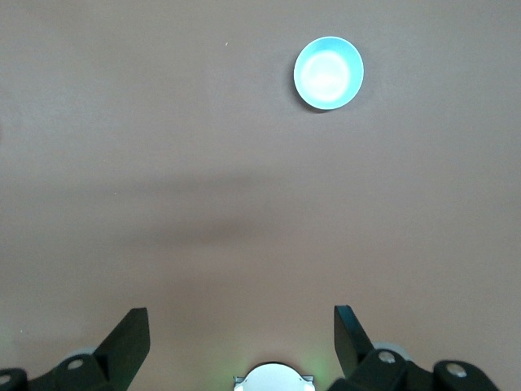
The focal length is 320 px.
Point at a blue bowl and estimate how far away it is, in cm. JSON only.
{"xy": [328, 72], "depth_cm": 57.6}
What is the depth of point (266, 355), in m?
0.71
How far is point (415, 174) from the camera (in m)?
0.61
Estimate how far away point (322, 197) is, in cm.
62.7
